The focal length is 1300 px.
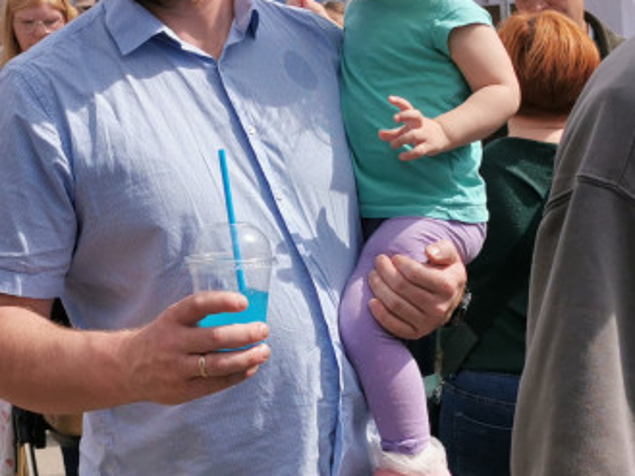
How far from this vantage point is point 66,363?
1.97 m

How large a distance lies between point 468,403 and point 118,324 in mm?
1363

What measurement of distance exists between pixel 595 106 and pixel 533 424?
0.43 meters

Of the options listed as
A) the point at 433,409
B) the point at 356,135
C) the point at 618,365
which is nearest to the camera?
the point at 618,365

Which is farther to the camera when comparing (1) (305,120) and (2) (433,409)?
(2) (433,409)

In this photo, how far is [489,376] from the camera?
330cm

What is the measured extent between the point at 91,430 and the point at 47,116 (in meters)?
0.61

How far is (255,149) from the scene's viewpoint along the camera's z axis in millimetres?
2274

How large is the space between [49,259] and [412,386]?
2.34 ft

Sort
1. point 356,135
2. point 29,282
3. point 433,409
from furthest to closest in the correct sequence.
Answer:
point 433,409 → point 356,135 → point 29,282

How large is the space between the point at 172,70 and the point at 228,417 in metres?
0.60

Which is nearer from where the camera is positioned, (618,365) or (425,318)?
(618,365)

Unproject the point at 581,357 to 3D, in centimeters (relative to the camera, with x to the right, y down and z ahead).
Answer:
(34, 15, 165)

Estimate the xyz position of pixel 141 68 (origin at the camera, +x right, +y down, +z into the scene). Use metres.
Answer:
(-0.30, -0.29, 2.24)

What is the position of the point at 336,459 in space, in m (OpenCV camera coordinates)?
(0.03, 0.38, 2.29)

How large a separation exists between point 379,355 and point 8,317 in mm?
659

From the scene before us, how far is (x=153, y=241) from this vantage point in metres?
2.15

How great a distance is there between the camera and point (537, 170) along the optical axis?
10.9 feet

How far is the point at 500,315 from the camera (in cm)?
329

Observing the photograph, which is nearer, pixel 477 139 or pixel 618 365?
pixel 618 365

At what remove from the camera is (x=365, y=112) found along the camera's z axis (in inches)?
99.0

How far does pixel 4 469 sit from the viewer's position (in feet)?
16.0

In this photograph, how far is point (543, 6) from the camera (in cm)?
480
